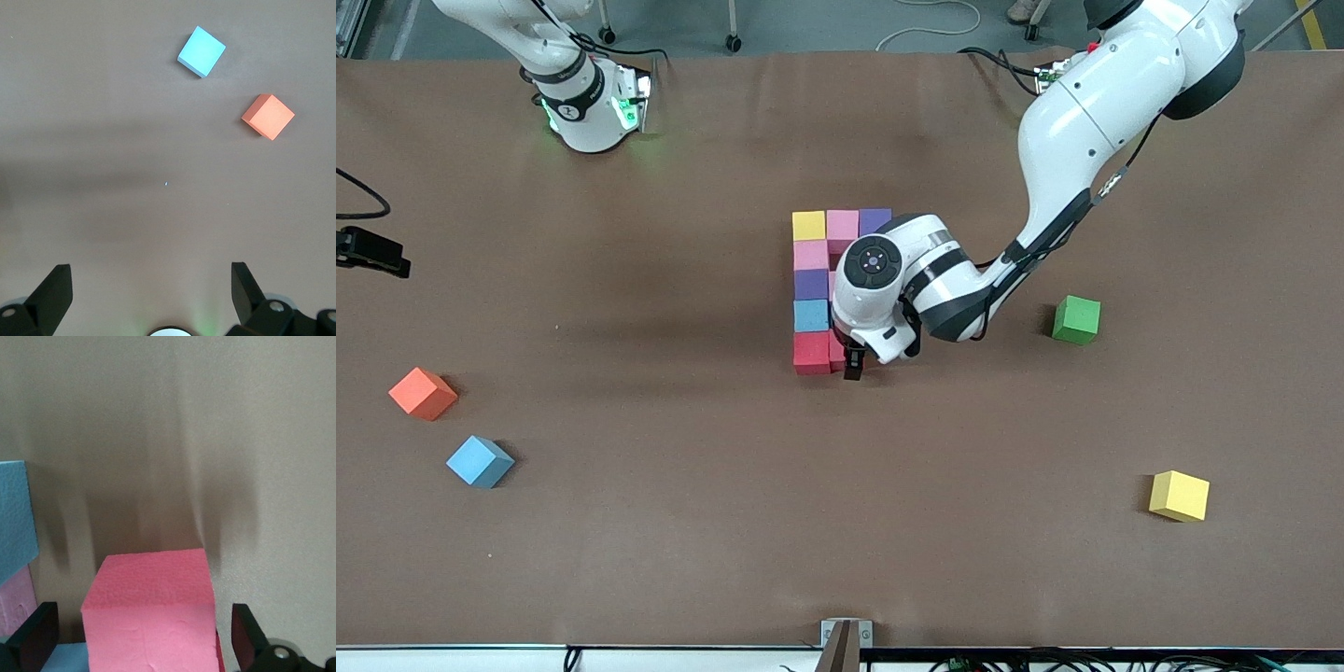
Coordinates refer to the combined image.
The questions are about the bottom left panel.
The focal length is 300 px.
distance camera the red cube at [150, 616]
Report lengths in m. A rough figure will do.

0.12 metres

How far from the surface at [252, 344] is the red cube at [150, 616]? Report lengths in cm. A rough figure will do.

14 centimetres

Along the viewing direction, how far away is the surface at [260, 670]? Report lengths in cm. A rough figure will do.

9 centimetres

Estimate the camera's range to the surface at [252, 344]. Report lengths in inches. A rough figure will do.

6 inches

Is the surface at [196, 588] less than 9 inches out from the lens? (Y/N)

Y

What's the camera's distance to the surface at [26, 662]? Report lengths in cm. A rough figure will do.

11 centimetres

